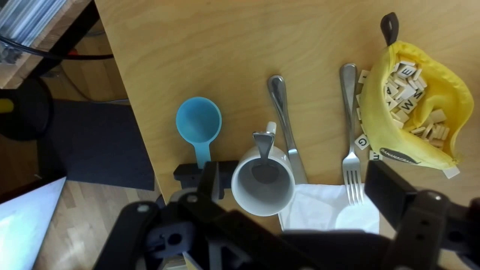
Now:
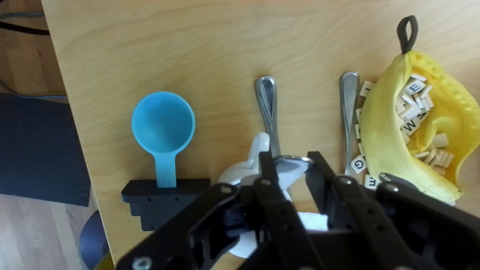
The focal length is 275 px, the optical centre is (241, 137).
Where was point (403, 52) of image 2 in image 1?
[388, 44]
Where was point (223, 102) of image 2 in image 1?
[243, 99]
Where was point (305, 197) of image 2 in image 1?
[317, 171]
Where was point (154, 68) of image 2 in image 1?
[189, 78]
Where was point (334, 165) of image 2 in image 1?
[341, 144]
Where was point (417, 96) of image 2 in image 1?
[411, 79]
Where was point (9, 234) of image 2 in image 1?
[97, 214]
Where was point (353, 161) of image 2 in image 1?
[357, 139]
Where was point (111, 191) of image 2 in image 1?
[167, 173]
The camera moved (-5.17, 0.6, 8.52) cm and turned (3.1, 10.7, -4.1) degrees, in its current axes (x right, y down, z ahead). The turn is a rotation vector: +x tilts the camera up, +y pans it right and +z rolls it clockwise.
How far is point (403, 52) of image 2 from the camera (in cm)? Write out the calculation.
Match in image 1: (388, 44)
Lens distortion: small
Corrected for the turn = (388, 44) rotated by (-3.1, -10.7, 4.1) degrees = (331, 75)
Shift in x = 331 − 403 = -72 px
Pixels from centre = 331 − 241 = 90 px
Depth = (focal length × move right − pixels from centre × move ahead) ÷ shift = (275 × (-5.17) − 90 × 8.52) ÷ (-72) = (-1421.75 − 766.8) ÷ (-72) = -2188.55 ÷ (-72) = 30.4 cm
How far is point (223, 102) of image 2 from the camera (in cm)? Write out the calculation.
Match in image 1: (243, 99)
Lens distortion: small
Corrected for the turn = (243, 99) rotated by (-3.1, -10.7, 4.1) degrees = (194, 112)
Shift in x = 194 − 223 = -29 px
Pixels from centre = 194 − 241 = -47 px
Depth = (focal length × move right − pixels from centre × move ahead) ÷ shift = (275 × (-5.17) − (-47) × 8.52) ÷ (-29) = (-1421.75 − (-400.44)) ÷ (-29) = -1021.31 ÷ (-29) = 35.2 cm
